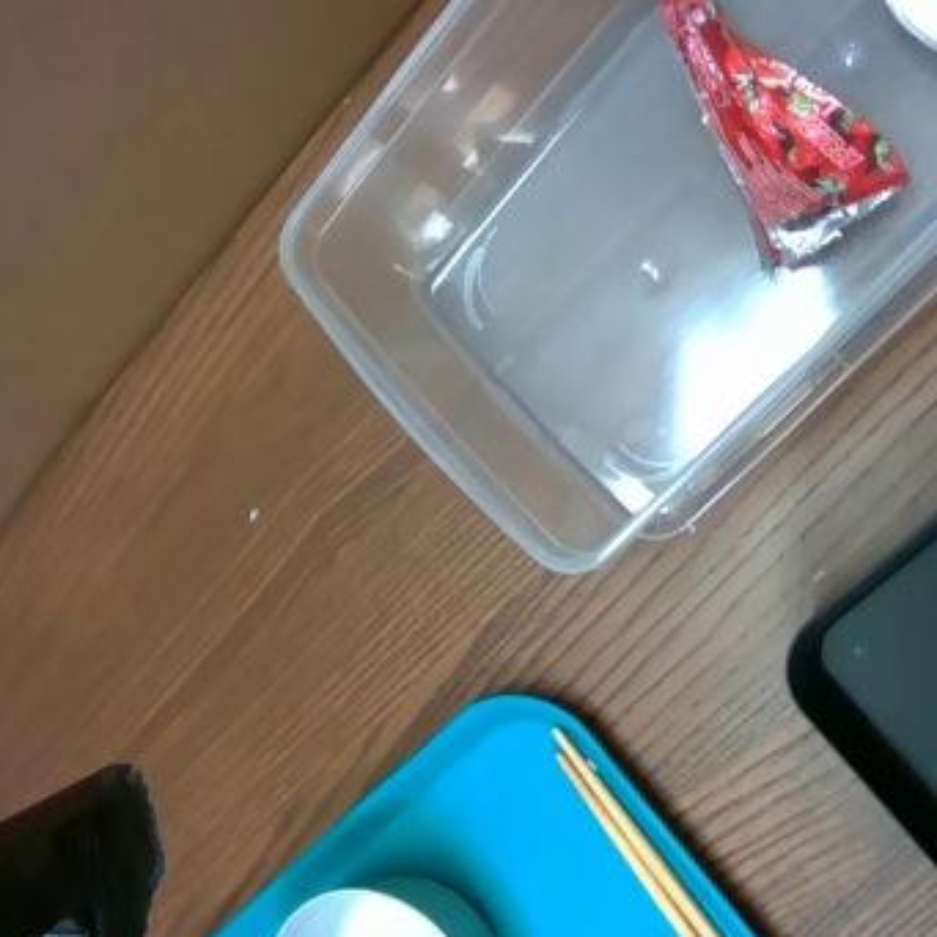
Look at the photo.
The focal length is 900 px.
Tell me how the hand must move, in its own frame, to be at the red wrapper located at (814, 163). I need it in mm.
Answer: right 94 millimeters; up 42 millimeters; forward 312 millimeters
